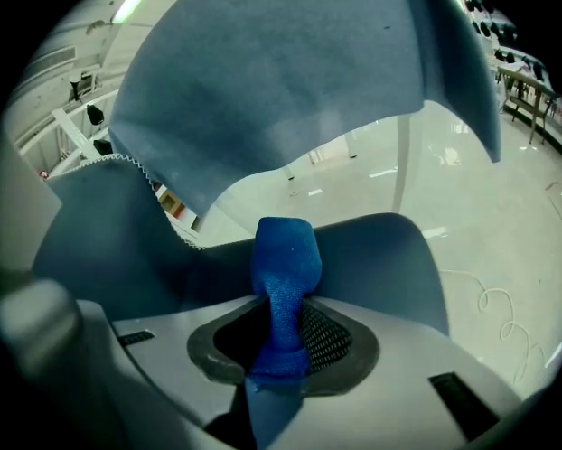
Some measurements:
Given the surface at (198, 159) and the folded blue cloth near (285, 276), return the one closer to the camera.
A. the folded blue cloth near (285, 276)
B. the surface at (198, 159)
A
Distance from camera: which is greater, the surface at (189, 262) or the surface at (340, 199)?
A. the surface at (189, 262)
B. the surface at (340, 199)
B
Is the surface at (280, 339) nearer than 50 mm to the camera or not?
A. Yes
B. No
B
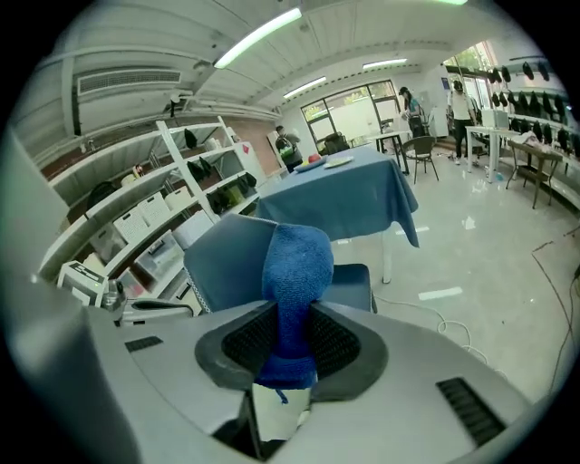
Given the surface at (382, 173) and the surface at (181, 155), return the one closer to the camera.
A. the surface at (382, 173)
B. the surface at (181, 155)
A
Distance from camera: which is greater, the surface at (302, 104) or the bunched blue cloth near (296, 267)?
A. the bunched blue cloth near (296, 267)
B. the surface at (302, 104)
B
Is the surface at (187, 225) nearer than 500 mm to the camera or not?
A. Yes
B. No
B
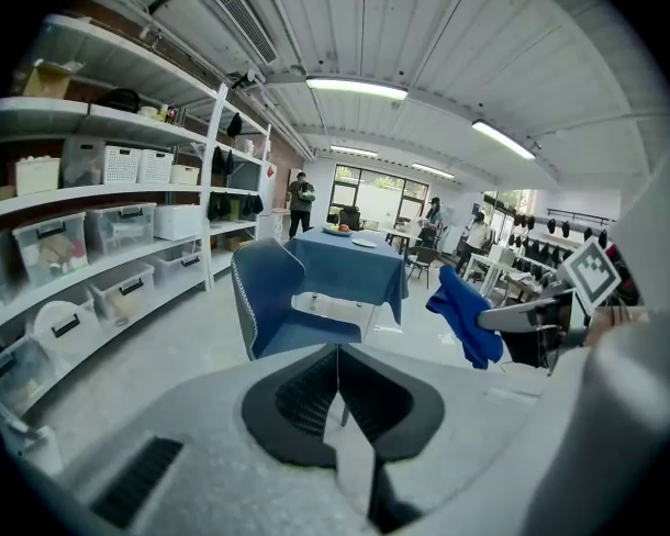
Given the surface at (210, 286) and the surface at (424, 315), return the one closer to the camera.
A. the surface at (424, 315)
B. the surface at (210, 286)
B
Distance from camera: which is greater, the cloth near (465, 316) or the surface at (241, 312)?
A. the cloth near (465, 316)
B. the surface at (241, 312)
B
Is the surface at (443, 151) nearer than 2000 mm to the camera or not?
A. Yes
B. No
B
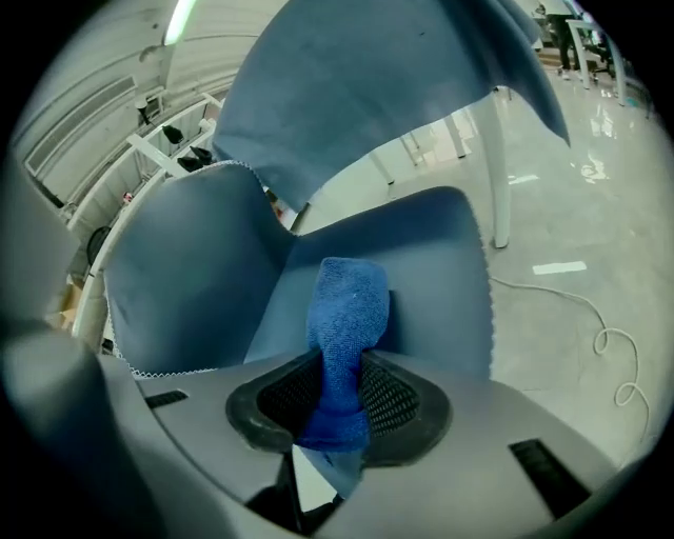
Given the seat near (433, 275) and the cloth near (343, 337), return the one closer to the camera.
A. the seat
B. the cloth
B
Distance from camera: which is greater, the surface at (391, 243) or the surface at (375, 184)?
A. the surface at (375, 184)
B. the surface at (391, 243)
A
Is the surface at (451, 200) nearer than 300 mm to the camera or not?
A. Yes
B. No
A
